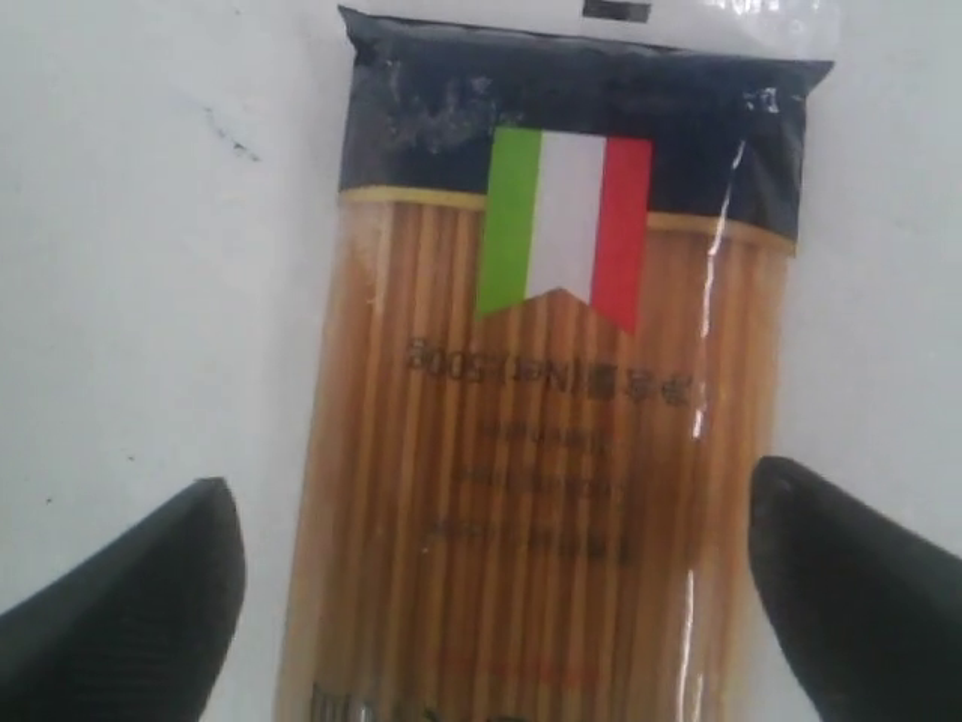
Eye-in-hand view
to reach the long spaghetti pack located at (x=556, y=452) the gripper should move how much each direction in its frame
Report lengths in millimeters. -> right by 12, up by 7, forward by 14
